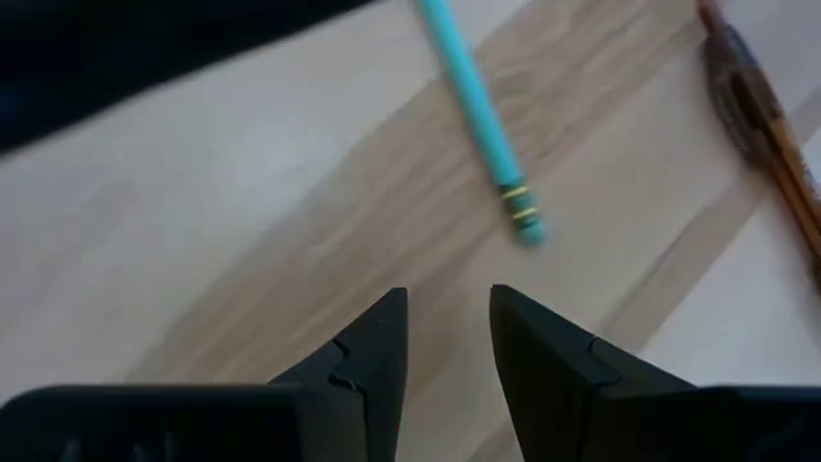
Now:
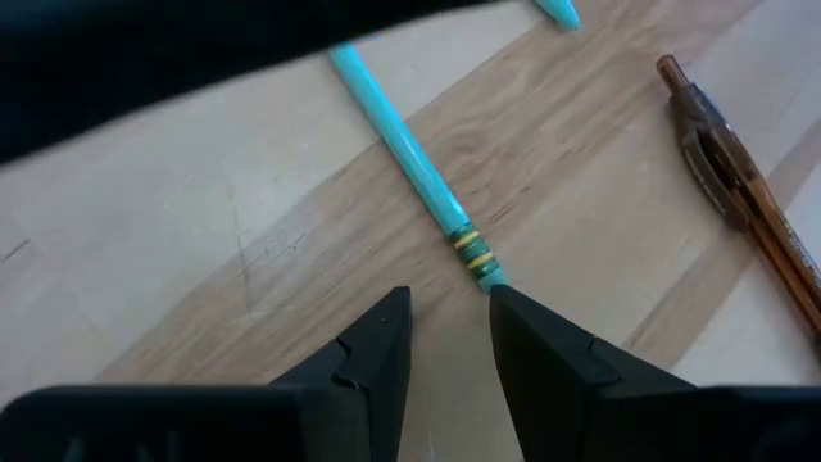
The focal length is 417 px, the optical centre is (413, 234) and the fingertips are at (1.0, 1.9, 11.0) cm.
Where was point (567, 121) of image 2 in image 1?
[608, 62]
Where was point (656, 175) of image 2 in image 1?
[687, 114]
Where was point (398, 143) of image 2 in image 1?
[462, 76]
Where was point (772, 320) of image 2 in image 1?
[780, 247]
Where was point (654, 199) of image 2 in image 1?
[684, 139]
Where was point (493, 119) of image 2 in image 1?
[539, 61]
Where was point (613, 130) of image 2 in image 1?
[650, 70]
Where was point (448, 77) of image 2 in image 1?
[496, 19]
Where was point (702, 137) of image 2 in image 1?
[733, 80]
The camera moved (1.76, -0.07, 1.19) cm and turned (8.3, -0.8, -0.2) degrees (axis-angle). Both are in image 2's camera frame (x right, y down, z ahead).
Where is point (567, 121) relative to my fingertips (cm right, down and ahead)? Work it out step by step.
In image 1: (608, 62)
Lens distortion: small
Without the rotation = (608, 62) rotated by (-8.3, 0.8, 0.2) degrees = (606, 129)
Parallax in x = 606 − 567 = 39 px
Pixels from centre = 606 − 413 = 193 px
Depth = (focal length × move right − pixels from centre × move ahead) ÷ parallax = (417 × 1.76 − 193 × 1.19) ÷ 39 = (733.92 − 229.67) ÷ 39 = 504.25 ÷ 39 = 12.9 cm
Right of the camera = (x − centre x) × depth ÷ focal length = (567 − 413) × 12.9 ÷ 417 = 4.8 cm
Down from the camera = (y − centre y) × depth ÷ focal length = (121 − 234) × 12.9 ÷ 417 = -3.5 cm
Offset = (right, down, depth) − fingertips = (4.8, -3.5, 12.9) − (1.0, 1.9, 11.0) = (3.8, -5.4, 1.9) cm
Between the fingers? no
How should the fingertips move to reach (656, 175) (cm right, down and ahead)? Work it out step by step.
In image 1: (687, 114)
Lens distortion: small
Without the rotation = (687, 114) rotated by (-8.3, 0.8, 0.2) degrees = (687, 177)
Parallax in x = 687 − 656 = 31 px
Pixels from centre = 687 − 413 = 274 px
Depth = (focal length × move right − pixels from centre × move ahead) ÷ parallax = (417 × 1.76 − 274 × 1.19) ÷ 31 = (733.92 − 326.06) ÷ 31 = 407.86 ÷ 31 = 13.2 cm
Right of the camera = (x − centre x) × depth ÷ focal length = (656 − 413) × 13.2 ÷ 417 = 7.7 cm
Down from the camera = (y − centre y) × depth ÷ focal length = (175 − 234) × 13.2 ÷ 417 = -1.9 cm
Offset = (right, down, depth) − fingertips = (7.7, -1.9, 13.2) − (1.0, 1.9, 11.0) = (6.7, -3.8, 2.2) cm
Between the fingers? no
